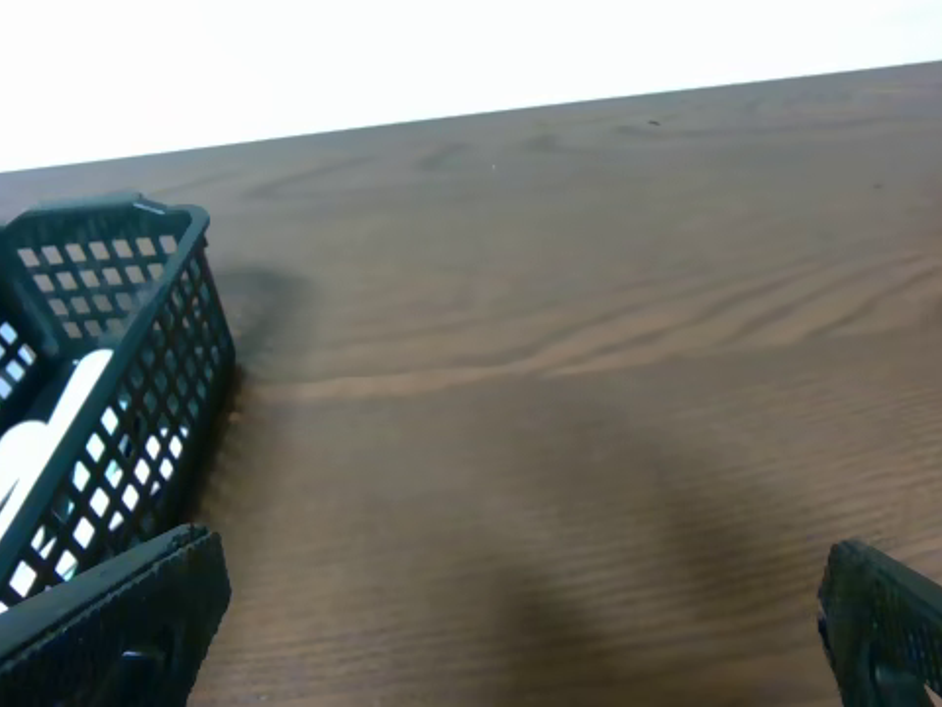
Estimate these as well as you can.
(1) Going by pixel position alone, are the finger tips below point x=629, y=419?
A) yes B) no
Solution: A
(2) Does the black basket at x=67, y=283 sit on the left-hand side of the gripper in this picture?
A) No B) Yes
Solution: B
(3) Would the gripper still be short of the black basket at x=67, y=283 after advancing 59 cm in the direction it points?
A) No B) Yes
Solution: A
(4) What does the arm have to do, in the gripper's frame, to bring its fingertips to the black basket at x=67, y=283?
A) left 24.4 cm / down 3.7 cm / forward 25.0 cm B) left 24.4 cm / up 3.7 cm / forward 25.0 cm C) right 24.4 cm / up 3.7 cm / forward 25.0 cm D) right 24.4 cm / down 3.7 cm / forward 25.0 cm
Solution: A
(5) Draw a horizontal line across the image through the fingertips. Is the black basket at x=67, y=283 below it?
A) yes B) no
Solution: B
